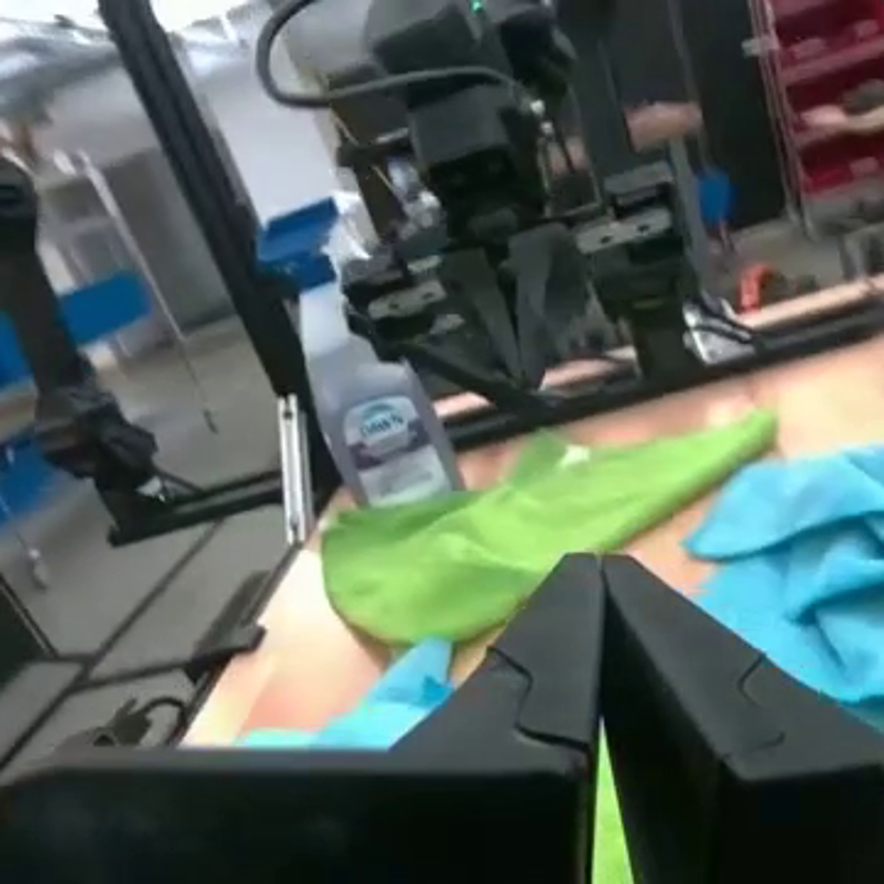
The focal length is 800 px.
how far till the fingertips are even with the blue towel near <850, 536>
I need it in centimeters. 27.0 centimeters.
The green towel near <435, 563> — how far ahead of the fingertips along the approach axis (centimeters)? 35.7 centimeters in the pointing direction.
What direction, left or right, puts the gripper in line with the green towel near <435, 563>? Going by the photo, left.
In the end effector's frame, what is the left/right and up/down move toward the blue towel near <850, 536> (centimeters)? Move 15.3 centimeters right and 13.1 centimeters down.
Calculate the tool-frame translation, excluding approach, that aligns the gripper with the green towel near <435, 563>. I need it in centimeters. Go 7.2 centimeters left and 19.6 centimeters down.
